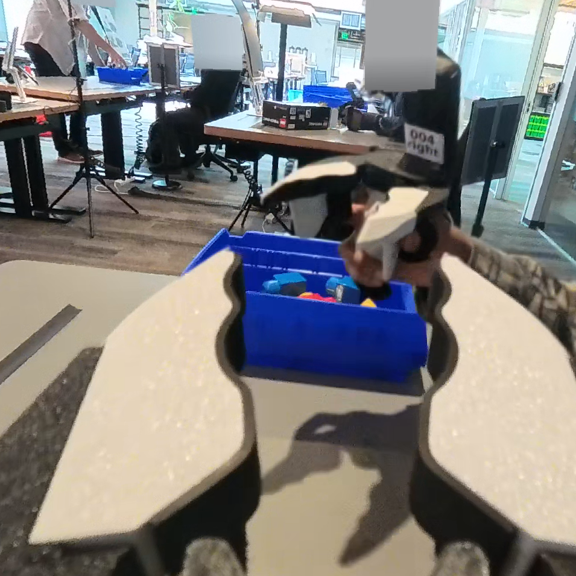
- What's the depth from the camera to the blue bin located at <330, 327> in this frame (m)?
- 0.552 m
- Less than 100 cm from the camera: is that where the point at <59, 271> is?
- yes
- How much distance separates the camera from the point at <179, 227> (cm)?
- 335.5 cm
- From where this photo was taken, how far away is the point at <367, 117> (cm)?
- 206.5 cm
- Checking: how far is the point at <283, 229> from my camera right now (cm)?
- 332.8 cm
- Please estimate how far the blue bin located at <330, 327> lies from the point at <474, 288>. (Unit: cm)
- 44.7 cm
